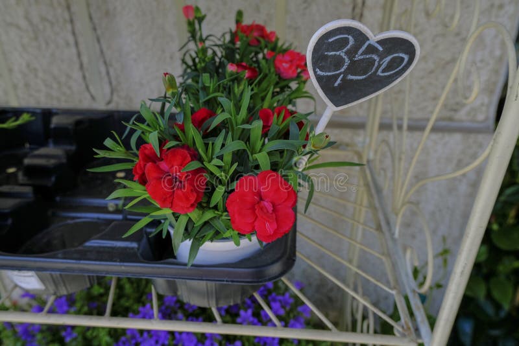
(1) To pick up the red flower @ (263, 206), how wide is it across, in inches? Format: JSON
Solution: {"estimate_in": 1.8}
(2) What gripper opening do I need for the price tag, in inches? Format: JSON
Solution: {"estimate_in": 2.9}
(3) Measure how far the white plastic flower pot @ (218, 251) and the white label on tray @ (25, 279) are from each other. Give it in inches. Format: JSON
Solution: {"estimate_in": 7.6}
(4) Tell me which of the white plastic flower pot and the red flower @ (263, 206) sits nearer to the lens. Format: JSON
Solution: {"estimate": "red flower"}
